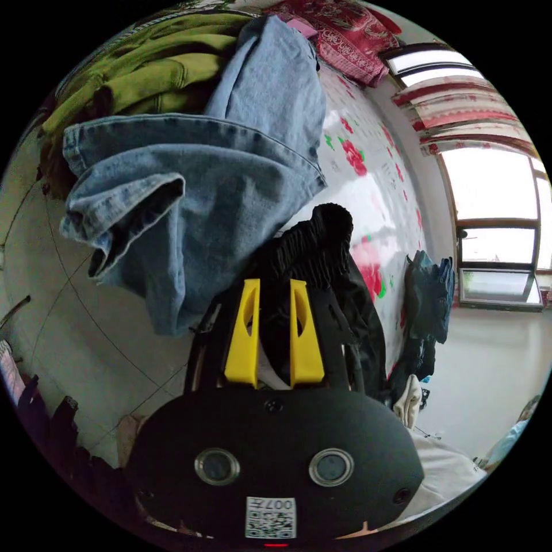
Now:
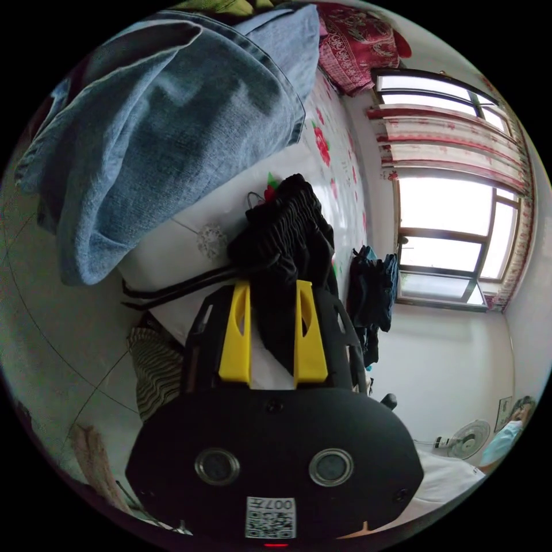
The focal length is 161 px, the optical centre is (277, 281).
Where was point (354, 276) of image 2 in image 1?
[409, 287]
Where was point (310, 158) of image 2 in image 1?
[343, 181]
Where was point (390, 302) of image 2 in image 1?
[446, 311]
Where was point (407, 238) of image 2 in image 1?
[466, 231]
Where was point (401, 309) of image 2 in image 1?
[464, 314]
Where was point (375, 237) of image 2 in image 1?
[433, 234]
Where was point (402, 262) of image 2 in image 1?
[464, 259]
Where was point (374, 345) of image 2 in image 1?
[430, 356]
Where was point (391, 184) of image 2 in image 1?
[439, 173]
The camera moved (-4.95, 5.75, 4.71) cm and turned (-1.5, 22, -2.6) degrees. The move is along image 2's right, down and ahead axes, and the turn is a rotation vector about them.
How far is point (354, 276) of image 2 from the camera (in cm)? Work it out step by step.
Match in image 1: (409, 287)
Lens distortion: too large to triangulate
Estimated depth: about 87.5 cm
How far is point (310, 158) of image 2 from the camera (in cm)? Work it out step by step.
Match in image 1: (343, 181)
Lens distortion: too large to triangulate
Estimated depth: about 36.5 cm
